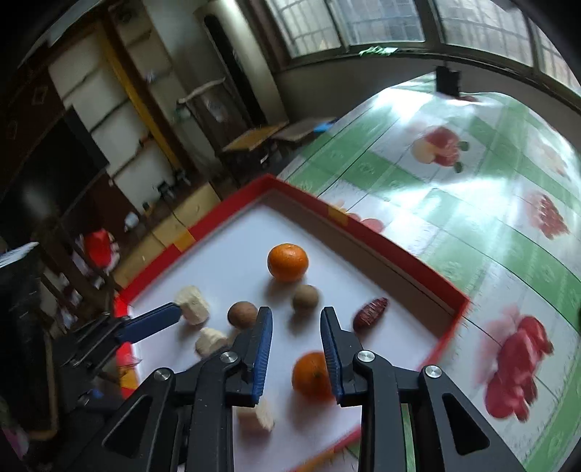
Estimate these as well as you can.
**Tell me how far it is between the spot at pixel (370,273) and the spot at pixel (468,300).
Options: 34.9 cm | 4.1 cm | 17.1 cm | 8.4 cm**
8.4 cm

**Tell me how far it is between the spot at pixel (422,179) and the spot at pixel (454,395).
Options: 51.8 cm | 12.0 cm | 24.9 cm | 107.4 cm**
24.9 cm

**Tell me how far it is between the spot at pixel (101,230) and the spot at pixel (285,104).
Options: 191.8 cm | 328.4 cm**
191.8 cm

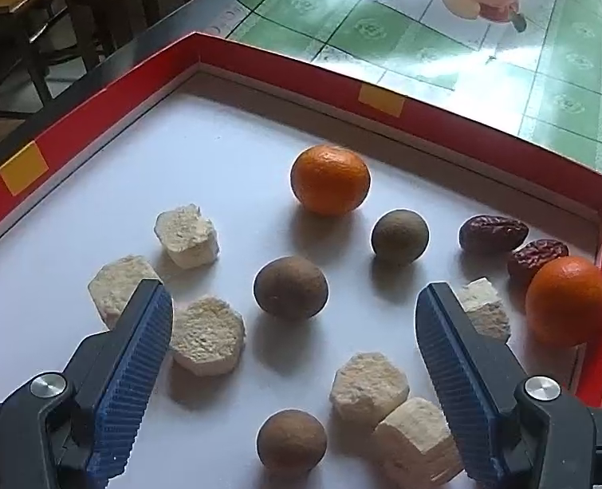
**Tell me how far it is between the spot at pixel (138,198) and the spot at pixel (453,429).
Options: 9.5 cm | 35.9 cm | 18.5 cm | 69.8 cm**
18.5 cm

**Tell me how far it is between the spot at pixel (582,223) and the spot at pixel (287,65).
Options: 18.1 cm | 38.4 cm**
18.1 cm

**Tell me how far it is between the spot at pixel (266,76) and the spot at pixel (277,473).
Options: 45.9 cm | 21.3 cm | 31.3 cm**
21.3 cm

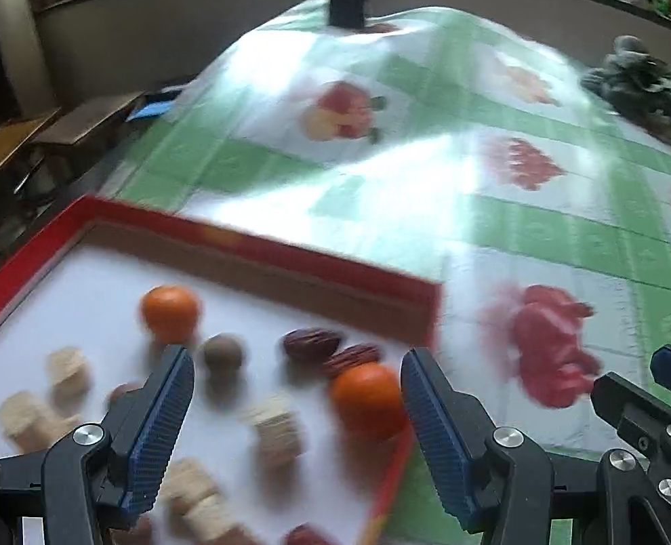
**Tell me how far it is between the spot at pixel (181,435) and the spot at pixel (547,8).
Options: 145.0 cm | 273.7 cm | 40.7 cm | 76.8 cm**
145.0 cm

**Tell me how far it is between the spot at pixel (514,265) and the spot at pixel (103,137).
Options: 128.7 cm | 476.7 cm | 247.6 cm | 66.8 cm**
128.7 cm

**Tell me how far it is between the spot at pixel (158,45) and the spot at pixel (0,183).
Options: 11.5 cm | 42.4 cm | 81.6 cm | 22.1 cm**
81.6 cm

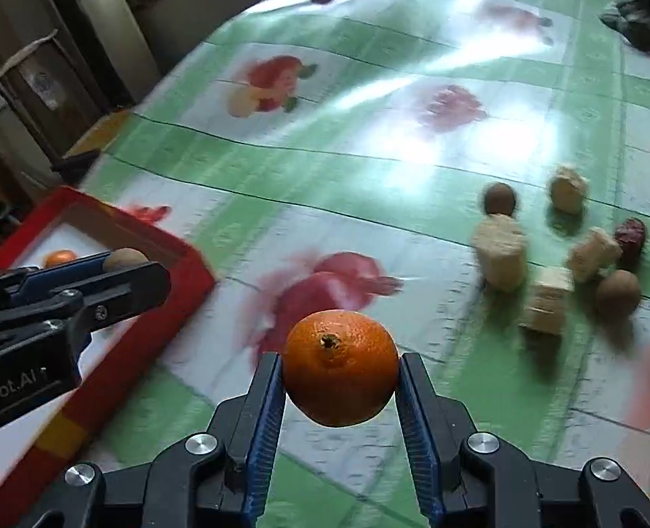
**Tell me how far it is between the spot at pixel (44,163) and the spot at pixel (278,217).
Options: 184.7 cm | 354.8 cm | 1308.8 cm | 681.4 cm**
184.7 cm

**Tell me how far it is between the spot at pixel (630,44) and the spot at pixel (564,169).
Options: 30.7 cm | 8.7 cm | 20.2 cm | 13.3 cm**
30.7 cm

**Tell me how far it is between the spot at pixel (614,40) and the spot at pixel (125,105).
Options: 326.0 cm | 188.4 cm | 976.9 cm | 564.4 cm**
188.4 cm

